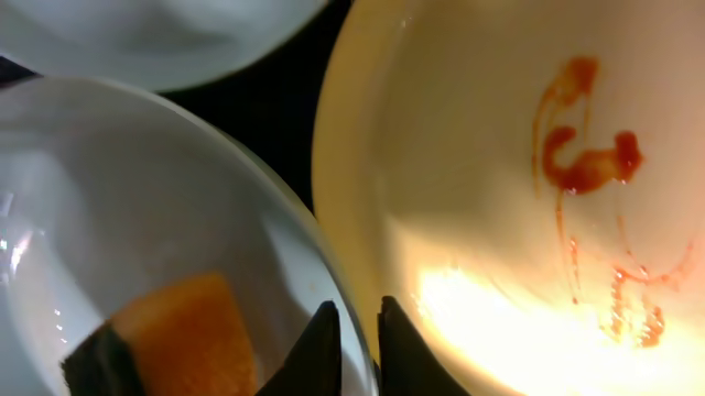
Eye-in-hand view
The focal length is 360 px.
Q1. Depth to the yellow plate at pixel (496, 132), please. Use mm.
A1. ~103 millimetres.

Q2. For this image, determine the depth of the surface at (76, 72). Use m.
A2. ~0.125 metres.

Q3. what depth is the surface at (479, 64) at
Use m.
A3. ~0.100 metres.

